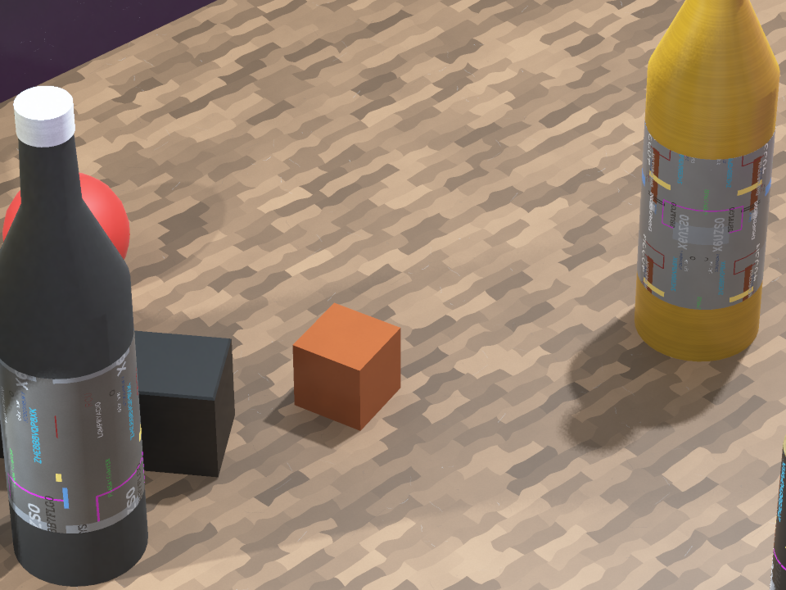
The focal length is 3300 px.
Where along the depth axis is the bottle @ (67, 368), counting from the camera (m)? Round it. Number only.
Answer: 1.7
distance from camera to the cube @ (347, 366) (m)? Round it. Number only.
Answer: 1.9
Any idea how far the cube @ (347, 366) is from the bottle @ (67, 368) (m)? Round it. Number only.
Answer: 0.2
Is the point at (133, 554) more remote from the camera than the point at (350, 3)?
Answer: no
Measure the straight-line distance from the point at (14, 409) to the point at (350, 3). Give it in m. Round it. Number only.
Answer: 0.6
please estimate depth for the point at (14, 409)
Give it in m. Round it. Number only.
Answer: 1.8
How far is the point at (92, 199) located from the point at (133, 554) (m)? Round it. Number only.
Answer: 0.3
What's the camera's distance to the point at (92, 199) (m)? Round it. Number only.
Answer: 2.0
